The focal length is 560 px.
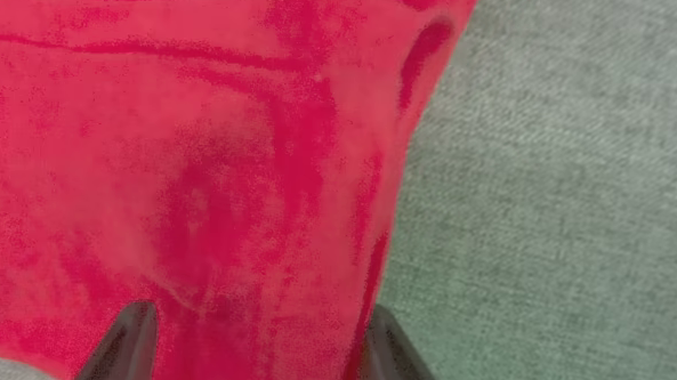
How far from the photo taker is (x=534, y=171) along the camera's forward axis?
114 mm

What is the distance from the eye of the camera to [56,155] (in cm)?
10.8

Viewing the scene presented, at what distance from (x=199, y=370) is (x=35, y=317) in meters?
0.041

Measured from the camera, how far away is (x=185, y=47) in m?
0.104

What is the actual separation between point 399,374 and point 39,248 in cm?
7.8

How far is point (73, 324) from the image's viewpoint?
11.3 cm

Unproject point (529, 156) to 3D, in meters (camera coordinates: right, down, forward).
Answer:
(0.035, -0.006, 0.114)

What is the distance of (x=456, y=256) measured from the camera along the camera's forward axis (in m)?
0.115

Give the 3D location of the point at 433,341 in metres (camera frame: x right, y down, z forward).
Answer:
(0.019, 0.031, 0.116)

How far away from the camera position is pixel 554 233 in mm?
115

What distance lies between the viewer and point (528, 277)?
0.378 feet

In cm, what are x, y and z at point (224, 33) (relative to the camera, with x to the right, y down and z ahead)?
(-2.1, -2.8, 10.4)

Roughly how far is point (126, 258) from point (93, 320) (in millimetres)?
17

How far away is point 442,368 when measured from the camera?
0.116 meters

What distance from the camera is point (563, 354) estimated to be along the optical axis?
11.6 centimetres

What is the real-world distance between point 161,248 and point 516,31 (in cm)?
7.8

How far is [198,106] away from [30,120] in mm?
36

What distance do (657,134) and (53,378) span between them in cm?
13.5
